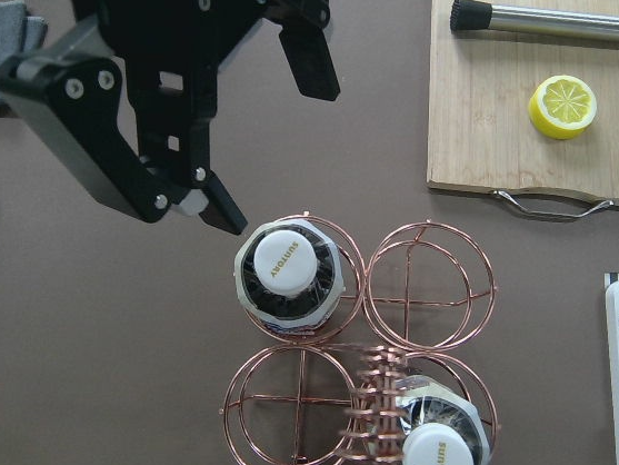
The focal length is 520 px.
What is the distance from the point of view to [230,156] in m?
0.502

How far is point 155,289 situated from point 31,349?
0.372 ft

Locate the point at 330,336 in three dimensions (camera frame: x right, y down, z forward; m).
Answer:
(0.018, 0.090, 0.448)

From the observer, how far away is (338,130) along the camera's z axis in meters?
0.510

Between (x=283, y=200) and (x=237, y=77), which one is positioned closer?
(x=283, y=200)

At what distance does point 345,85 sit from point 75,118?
16.18 inches

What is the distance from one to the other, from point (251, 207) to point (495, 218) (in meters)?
0.231

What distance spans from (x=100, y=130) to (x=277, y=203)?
339 mm

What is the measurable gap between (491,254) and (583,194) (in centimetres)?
10.5

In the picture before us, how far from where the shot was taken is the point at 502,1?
1.777 feet

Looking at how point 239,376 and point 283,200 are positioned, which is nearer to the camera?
point 239,376

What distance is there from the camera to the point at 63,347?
0.453 metres

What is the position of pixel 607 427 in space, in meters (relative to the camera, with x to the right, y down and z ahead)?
(0.254, 0.166, 0.434)

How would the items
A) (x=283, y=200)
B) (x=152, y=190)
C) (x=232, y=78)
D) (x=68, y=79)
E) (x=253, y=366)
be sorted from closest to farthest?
(x=68, y=79) → (x=152, y=190) → (x=253, y=366) → (x=283, y=200) → (x=232, y=78)

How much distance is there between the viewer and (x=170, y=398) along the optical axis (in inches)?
17.38

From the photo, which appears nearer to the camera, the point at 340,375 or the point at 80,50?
the point at 80,50

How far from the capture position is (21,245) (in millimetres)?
478

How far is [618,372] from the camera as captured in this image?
17.22 inches

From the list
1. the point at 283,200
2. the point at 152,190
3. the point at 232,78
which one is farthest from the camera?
the point at 232,78

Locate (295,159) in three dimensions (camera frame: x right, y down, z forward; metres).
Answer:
(-0.014, -0.071, 0.501)

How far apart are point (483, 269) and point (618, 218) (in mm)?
144

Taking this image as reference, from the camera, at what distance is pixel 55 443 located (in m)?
0.432

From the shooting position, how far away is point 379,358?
0.360m
